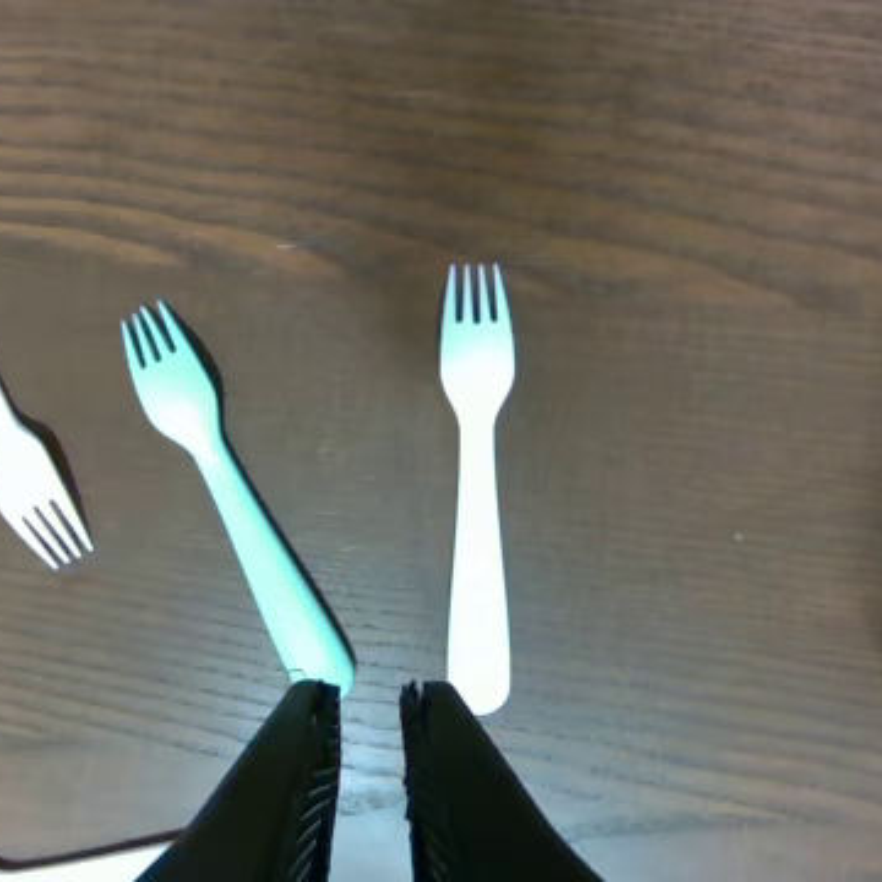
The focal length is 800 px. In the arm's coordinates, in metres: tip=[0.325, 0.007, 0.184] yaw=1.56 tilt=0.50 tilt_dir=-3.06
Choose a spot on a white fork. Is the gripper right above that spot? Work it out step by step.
White fork: pixel (20, 476)
Going straight down, the gripper lands at: (388, 557)
Gap right in the picture ≈ -0.134 m
Gap up in the picture ≈ 0.029 m
Picture right, in the arm's axes = (cos(yaw), sin(yaw)) = (cos(1.56), sin(1.56)) = (0.011, 1.000)
Picture up, in the arm's axes = (-sin(yaw), cos(yaw)) = (-1.000, 0.011)
Move = gap right * picture right + gap up * picture up = -0.134 * (0.011, 1.000) + 0.029 * (-1.000, 0.011) = (-0.030, -0.134) m
Goal = tip + move = (0.325, 0.007) + (-0.030, -0.134) = (0.295, -0.127) m
Distance to move = sqrt((-0.030)^2 + (-0.134)^2) = 0.137 m
Lined up (within 0.02 m)? 0.137 >= 0.02, so no
